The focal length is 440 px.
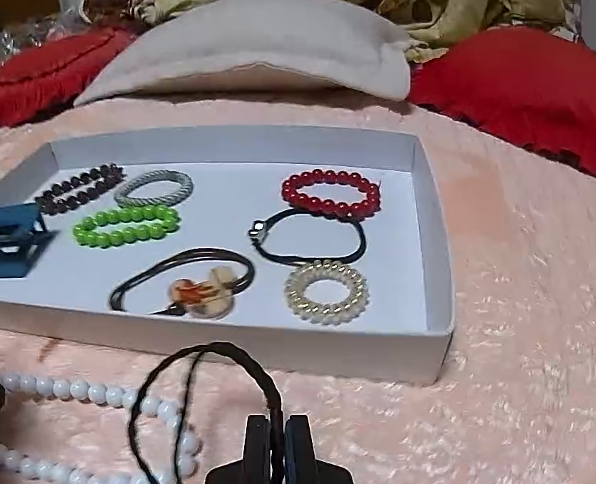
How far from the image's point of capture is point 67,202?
28.5 centimetres

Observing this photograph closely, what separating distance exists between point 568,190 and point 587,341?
16.9 centimetres

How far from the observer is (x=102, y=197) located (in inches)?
11.82

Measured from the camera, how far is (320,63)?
0.405 metres

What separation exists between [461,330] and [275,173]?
175 millimetres

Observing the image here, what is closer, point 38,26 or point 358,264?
point 358,264

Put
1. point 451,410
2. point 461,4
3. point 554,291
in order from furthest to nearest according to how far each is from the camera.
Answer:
point 461,4
point 554,291
point 451,410

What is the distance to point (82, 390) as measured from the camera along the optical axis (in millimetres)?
160

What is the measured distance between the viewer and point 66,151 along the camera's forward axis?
34.4 centimetres

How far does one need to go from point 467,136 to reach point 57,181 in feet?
1.183

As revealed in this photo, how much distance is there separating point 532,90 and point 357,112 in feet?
0.597

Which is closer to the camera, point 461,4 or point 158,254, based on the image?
point 158,254

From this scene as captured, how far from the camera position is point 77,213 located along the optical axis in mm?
284

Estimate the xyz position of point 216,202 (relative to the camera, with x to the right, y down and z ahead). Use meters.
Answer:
(-0.052, -0.026, 0.280)

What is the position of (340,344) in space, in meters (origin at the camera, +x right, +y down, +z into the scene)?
(0.016, 0.038, 0.160)

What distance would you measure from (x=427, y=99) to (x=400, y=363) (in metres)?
0.347

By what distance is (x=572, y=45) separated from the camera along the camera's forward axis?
1.387ft

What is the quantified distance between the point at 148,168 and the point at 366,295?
0.216 m

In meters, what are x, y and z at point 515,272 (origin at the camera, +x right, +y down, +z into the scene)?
(0.120, 0.013, 0.221)

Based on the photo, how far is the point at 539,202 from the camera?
0.933 feet

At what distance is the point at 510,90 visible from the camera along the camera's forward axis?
38.9cm

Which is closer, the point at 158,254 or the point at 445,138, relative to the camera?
the point at 158,254

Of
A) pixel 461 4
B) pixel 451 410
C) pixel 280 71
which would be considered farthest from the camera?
pixel 461 4
